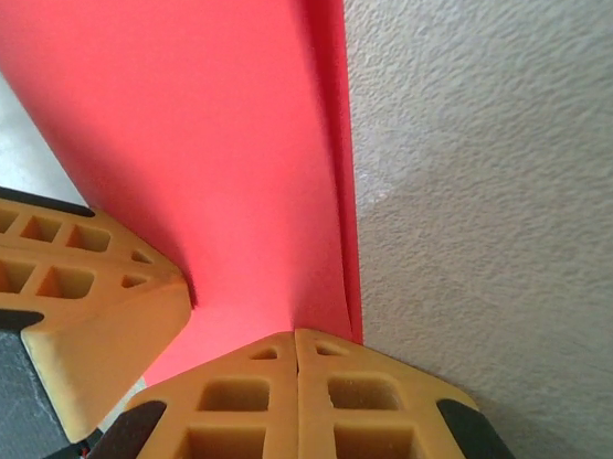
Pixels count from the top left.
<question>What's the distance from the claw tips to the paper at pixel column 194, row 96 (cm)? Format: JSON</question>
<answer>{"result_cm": 6}</answer>
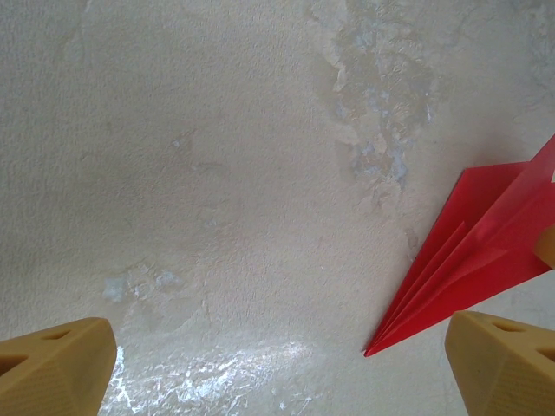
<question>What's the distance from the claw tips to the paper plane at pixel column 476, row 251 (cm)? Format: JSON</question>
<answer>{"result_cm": 18}</answer>
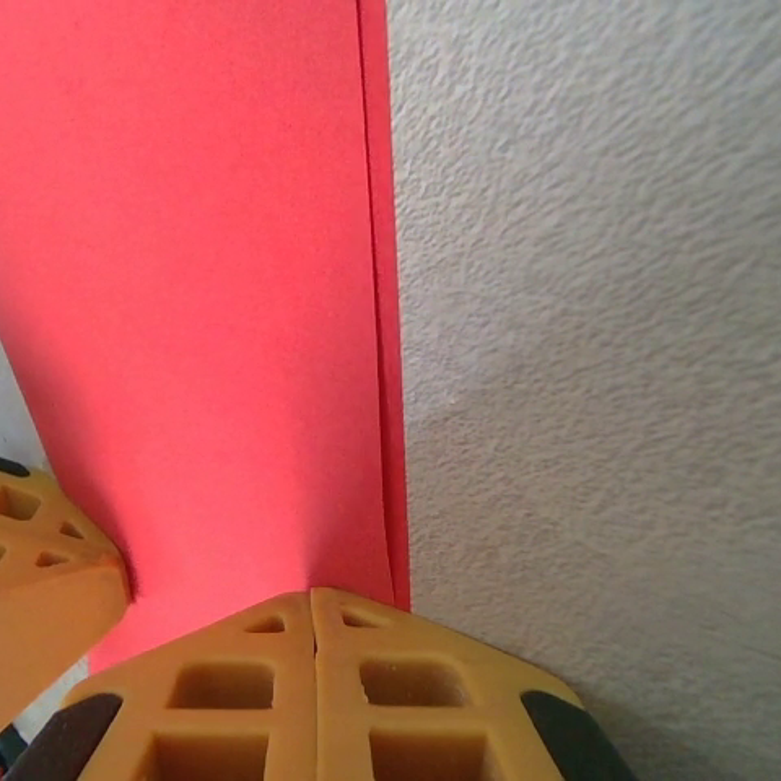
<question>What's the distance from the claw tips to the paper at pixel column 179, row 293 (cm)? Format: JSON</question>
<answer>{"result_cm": 5}</answer>
